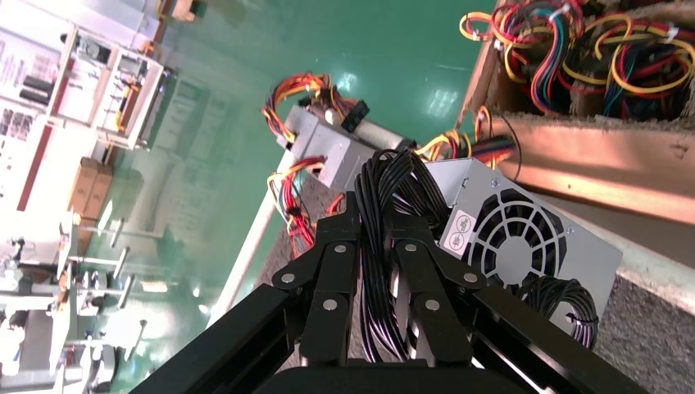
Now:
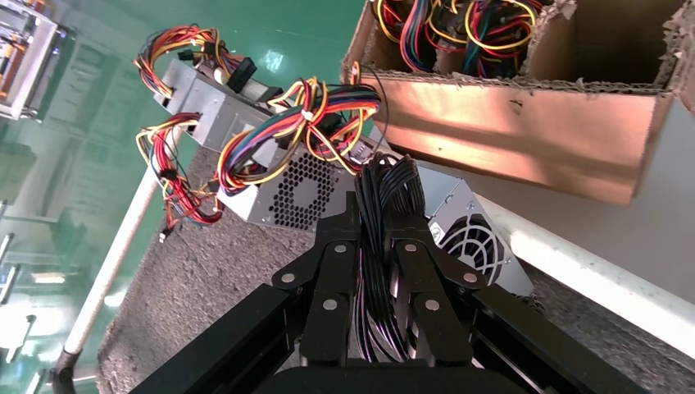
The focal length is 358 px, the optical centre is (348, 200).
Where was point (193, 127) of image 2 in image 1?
[319, 170]
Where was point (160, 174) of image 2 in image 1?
[286, 211]
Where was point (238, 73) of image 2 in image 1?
[352, 115]
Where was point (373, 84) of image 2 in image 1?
[502, 128]
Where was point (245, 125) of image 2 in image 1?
hidden
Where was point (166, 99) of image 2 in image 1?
[289, 143]
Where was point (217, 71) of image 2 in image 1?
[328, 112]
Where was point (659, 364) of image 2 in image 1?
out of view
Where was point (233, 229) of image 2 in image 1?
hidden
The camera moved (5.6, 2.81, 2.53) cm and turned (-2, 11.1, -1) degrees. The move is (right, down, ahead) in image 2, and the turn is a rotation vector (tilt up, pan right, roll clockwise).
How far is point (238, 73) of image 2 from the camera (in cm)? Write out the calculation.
Match in image 1: (352, 115)
Lens distortion: small
Without the rotation = (352, 115) rotated by (2, -11.1, 1) degrees = (283, 100)
Disparity in x = 283 - 238 = 45 px
Pixels from centre = 283 - 348 = -65 px
Depth = (focal length * move right - pixels from centre * move ahead) / disparity = (358 * 5.6 - (-65) * 2.53) / 45 = (2004.8 - (-164.45)) / 45 = 2169.25 / 45 = 48.2 cm
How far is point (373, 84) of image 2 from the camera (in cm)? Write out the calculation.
Match in image 1: (502, 128)
Lens distortion: small
Without the rotation = (502, 128) rotated by (2, -11.1, 1) degrees = (427, 122)
Disparity in x = 427 - 373 = 54 px
Pixels from centre = 427 - 348 = 79 px
Depth = (focal length * move right - pixels from centre * move ahead) / disparity = (358 * 5.6 - 79 * 2.53) / 54 = (2004.8 - 199.87) / 54 = 1804.93 / 54 = 33.4 cm
